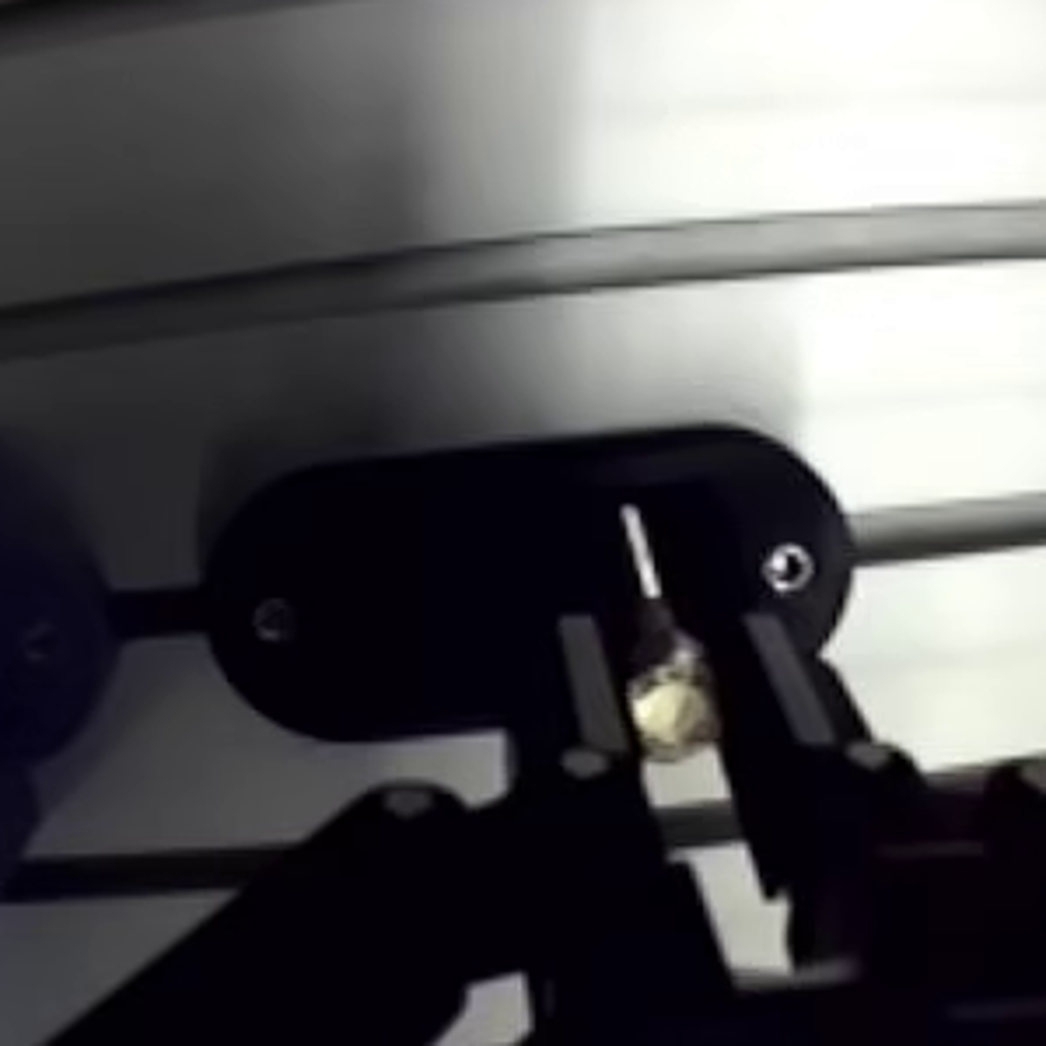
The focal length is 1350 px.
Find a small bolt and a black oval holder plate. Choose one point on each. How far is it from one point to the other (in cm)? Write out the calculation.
Small bolt: pixel (785, 561), depth ≈ 20.6 cm
Black oval holder plate: pixel (400, 561), depth ≈ 21.0 cm
Gap in the image plane ≈ 6.0 cm
Depth gap = 21.0 − 20.6 = 0.4 cm
Total distance = √(gap in the image plane² + depth gap²) = √(6.0² + 0.4²) = 6.0 cm
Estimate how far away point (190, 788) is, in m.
0.232
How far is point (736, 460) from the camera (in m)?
0.206
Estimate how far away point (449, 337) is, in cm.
20.8
